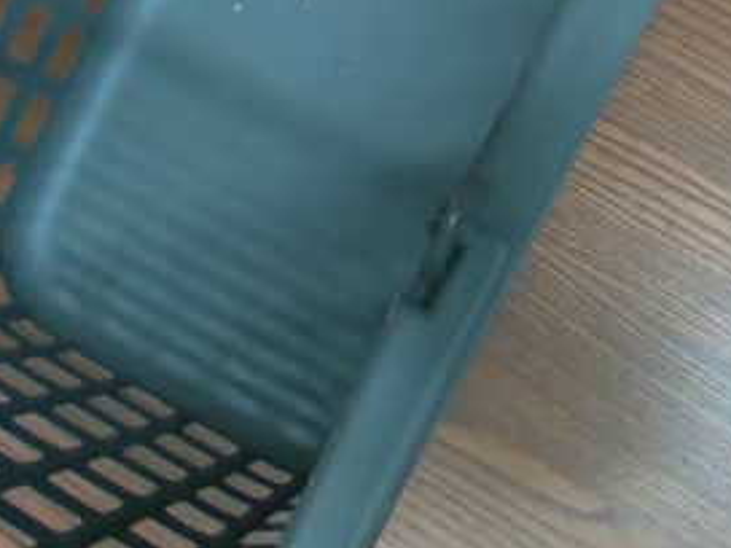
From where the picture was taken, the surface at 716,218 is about 406 millimeters away.
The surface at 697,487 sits 400 millimeters from the camera.
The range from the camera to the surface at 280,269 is 465 millimeters.
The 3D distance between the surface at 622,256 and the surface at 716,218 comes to 49 millimeters.
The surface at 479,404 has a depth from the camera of 433 millimeters.
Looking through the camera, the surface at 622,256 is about 418 millimeters away.
